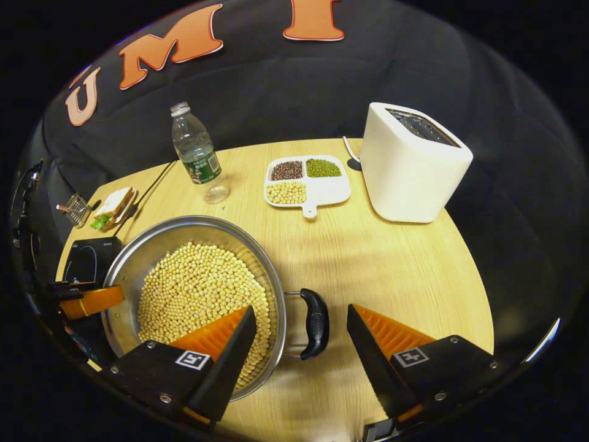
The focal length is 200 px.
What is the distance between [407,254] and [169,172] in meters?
0.629

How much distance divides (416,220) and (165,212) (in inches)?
19.33

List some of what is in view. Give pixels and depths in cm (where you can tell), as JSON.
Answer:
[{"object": "water bottle", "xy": [193, 147]}, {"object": "toaster", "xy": [411, 172], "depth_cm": 20.2}]

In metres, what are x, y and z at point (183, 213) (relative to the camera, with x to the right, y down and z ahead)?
(-0.231, -0.019, 0.362)

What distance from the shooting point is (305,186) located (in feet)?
1.123

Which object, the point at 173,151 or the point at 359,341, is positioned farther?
the point at 173,151

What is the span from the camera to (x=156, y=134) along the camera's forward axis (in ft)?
1.588

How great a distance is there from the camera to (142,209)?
390 millimetres

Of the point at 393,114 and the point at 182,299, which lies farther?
the point at 393,114

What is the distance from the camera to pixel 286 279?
0.820ft

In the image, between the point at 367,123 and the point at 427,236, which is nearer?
the point at 427,236

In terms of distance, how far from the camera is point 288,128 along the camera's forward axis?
52.6cm

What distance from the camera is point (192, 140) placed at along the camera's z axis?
0.821 feet

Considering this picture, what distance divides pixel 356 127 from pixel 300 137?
0.577ft

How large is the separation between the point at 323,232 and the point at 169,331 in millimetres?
282

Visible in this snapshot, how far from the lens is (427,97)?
1.213 feet

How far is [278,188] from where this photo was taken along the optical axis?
33.0 cm

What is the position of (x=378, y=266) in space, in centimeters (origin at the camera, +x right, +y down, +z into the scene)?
(11.6, 7.0, 24.6)
